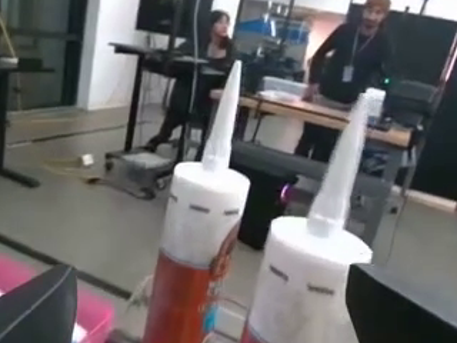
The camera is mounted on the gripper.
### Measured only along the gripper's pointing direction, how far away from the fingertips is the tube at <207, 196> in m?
0.168 meters.

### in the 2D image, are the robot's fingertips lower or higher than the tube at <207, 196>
Lower.

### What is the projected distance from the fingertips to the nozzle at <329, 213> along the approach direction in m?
0.111 meters.

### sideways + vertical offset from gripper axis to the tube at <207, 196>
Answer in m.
Right: 0.008 meters, then down: 0.040 meters.

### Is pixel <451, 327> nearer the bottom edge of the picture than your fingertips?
Yes.

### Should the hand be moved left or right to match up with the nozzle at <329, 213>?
Right.

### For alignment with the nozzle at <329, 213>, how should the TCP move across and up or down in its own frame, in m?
Right: 0.063 meters, then down: 0.028 meters.

